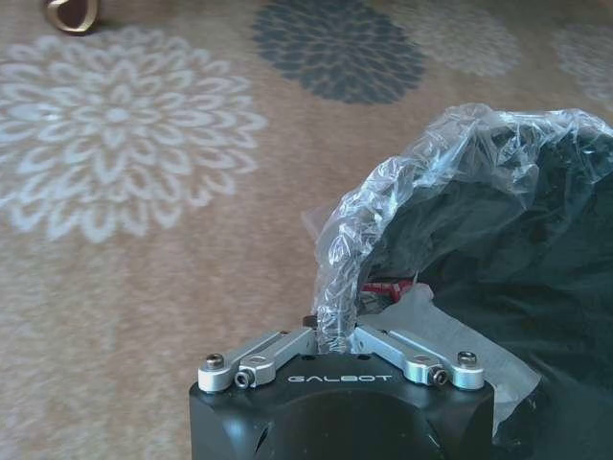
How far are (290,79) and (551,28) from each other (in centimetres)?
82.4

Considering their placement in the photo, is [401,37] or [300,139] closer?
[300,139]

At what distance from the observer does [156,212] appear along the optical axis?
20.02 inches

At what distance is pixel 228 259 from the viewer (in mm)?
497

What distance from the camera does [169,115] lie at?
1.960 feet

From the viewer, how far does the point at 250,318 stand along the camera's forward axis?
46.4cm

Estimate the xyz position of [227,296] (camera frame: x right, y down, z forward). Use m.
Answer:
(-0.101, 0.076, 0.472)

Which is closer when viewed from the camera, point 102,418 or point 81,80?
point 102,418

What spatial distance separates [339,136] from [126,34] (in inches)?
16.75

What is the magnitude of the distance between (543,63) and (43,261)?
111.6 centimetres

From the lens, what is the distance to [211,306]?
46.2 centimetres

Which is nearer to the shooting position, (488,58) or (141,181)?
(141,181)

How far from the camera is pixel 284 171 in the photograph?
1.936 feet

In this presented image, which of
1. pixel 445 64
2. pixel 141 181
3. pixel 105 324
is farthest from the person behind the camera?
pixel 445 64

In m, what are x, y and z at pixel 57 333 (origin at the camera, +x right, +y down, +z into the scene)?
(-0.275, 0.107, 0.411)

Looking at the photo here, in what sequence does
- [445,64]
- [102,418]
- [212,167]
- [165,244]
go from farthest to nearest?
[445,64]
[212,167]
[165,244]
[102,418]

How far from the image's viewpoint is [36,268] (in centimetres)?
44.0

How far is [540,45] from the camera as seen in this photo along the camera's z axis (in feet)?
3.184

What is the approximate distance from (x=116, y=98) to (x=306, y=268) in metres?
0.408

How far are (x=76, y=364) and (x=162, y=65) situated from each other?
0.500 m

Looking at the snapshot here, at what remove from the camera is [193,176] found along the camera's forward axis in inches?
21.63

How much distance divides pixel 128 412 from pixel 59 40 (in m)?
0.611

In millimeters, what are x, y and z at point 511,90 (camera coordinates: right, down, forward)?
(455, -324, 836)
